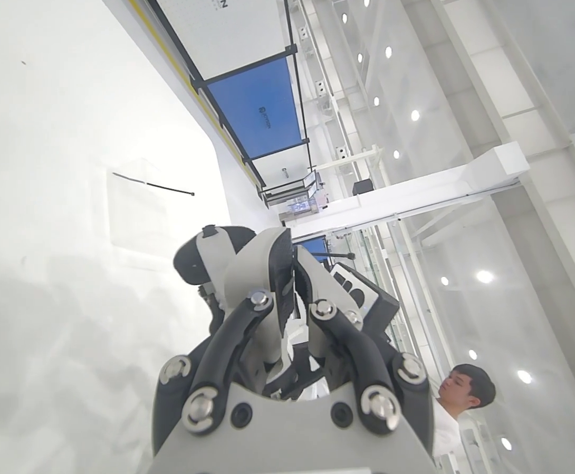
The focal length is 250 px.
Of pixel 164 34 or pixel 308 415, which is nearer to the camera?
pixel 308 415

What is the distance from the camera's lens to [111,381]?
205mm

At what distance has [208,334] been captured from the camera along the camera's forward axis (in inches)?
14.95

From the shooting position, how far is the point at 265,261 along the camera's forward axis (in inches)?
3.98

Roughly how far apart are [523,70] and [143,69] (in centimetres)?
349.9

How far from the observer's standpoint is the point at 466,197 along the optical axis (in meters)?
2.828

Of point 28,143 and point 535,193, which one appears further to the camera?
point 535,193

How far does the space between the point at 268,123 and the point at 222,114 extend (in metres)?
0.527

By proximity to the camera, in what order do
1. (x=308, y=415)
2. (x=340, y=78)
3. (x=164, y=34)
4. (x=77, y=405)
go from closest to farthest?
(x=308, y=415) → (x=77, y=405) → (x=164, y=34) → (x=340, y=78)

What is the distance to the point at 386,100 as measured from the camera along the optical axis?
410.3cm

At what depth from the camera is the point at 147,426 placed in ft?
0.736

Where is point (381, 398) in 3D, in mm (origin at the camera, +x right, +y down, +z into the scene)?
(24, 41, 59)

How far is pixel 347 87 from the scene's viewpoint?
4786 millimetres

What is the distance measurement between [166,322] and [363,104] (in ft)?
17.912

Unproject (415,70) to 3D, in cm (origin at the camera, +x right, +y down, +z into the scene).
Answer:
(184.2, -239.4, 347.7)

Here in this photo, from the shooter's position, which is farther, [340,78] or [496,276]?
[340,78]

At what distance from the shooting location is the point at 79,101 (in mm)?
261

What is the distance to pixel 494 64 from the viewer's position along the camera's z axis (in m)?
2.488

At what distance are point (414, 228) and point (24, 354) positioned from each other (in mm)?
4746

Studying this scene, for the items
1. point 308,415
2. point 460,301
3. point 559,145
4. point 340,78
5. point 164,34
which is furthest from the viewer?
point 340,78

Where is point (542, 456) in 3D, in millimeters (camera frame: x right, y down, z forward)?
(3028, 2607, 2470)

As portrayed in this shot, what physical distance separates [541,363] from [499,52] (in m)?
3.394

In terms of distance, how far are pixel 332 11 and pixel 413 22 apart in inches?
81.04
